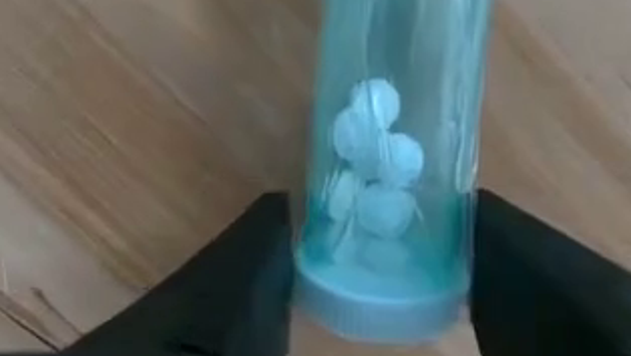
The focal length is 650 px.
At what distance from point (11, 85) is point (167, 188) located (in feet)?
0.10

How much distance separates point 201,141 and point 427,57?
4.2cm

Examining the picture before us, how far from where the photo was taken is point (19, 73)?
4.21 inches

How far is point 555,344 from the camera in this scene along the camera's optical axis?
0.07 metres

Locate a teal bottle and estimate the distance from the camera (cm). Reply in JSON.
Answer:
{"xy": [394, 87], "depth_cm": 9.2}

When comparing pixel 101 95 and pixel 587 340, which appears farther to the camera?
pixel 101 95

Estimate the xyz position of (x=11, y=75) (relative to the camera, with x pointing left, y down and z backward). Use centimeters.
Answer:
(5.0, -1.7, -10.7)

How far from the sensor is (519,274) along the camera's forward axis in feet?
0.26

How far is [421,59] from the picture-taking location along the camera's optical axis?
91 millimetres

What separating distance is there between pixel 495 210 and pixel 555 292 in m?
0.03

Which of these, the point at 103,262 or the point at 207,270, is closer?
the point at 207,270

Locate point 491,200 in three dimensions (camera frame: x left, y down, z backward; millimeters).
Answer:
(-27, 3, -101)

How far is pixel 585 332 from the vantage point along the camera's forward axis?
0.07 m

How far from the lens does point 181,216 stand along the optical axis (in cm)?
11.7

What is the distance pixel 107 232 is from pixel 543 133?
7.8 centimetres

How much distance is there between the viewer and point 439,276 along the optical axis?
96 mm

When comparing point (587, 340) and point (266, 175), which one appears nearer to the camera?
point (587, 340)

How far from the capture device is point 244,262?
0.08 meters
